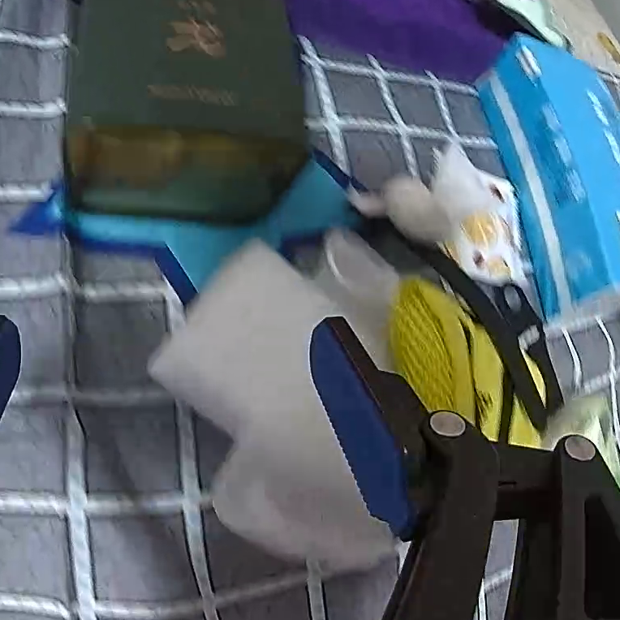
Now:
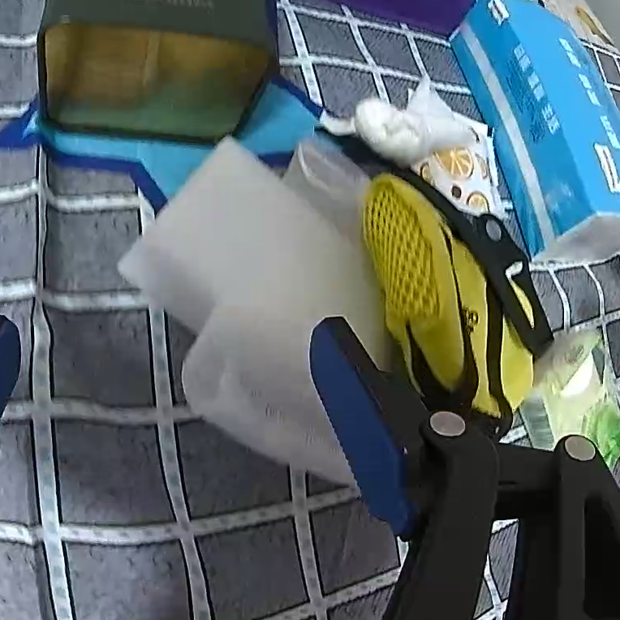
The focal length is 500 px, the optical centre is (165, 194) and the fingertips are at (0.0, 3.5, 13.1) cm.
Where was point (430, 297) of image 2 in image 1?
[448, 388]
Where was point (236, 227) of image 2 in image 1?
[266, 339]
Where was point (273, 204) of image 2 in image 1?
[303, 310]
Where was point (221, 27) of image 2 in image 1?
[251, 124]
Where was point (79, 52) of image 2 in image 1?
[102, 133]
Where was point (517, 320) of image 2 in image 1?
[527, 395]
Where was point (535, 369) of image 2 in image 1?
[542, 438]
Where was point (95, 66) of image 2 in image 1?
[118, 143]
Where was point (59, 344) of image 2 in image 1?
[92, 444]
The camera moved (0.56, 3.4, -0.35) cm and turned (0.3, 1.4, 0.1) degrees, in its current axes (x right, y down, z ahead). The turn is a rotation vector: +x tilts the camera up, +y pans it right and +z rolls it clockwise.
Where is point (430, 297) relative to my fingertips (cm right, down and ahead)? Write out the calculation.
In image 1: (448, 388)
Lens distortion: too large to triangulate
Depth: about 11.8 cm
Right of the camera: about 7.1 cm
Down from the camera: about 2.7 cm
From the fingertips = (right, down, depth) - fingertips = (7.1, 2.7, 11.8) - (0.0, 3.5, 13.1) = (7.1, -0.8, -1.3) cm
Between the fingers? no
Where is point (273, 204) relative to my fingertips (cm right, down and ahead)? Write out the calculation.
In image 1: (303, 310)
Lens distortion: small
Corrected for the turn = (303, 310) rotated by (-0.3, -1.4, -0.1) degrees = (290, 312)
Parallax in y = 312 - 204 = 108 px
Pixels from centre = 312 - 194 = 118 px
Depth = (focal length * move down - pixels from centre * move ahead) / parallax = (500 * 3.4 - 118 * (-0.35)) / 108 = (1700 - (-41.3)) / 108 = 1741.3 / 108 = 16.1 cm
Right of the camera = (x - centre x) * depth / focal length = (273 - 165) * 16.1 / 500 = 3.5 cm
Down from the camera = (y - centre y) * depth / focal length = (204 - 194) * 16.1 / 500 = 0.3 cm
From the fingertips = (right, down, depth) - fingertips = (3.5, 0.3, 16.1) - (0.0, 3.5, 13.1) = (3.5, -3.2, 3.0) cm
Between the fingers? no
